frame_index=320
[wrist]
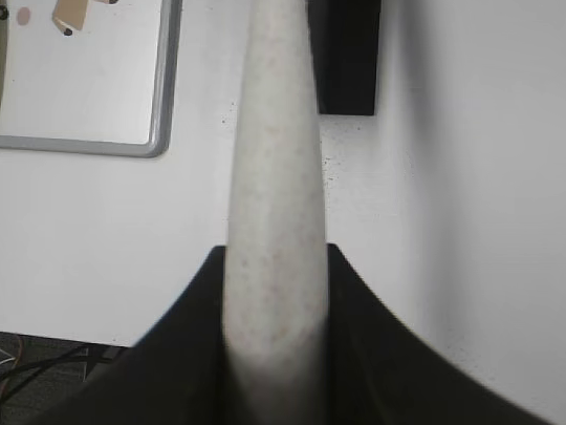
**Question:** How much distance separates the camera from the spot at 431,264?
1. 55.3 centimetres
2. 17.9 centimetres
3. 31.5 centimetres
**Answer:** 3. 31.5 centimetres

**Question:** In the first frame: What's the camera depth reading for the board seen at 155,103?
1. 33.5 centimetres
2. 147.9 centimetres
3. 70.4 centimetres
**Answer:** 1. 33.5 centimetres

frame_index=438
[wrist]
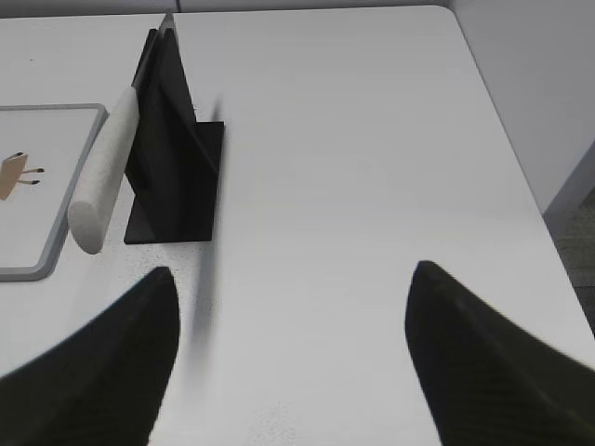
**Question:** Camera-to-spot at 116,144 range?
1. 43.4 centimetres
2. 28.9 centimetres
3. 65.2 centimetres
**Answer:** 2. 28.9 centimetres

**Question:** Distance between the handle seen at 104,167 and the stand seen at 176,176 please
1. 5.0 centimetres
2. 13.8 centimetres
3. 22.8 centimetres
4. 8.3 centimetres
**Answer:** 2. 13.8 centimetres

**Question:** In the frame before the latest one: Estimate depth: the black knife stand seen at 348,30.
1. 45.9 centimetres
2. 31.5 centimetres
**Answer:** 2. 31.5 centimetres

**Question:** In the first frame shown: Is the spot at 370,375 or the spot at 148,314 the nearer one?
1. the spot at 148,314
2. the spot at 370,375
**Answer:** 2. the spot at 370,375

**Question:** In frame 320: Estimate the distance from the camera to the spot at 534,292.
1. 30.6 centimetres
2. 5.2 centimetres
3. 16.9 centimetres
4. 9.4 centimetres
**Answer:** 1. 30.6 centimetres

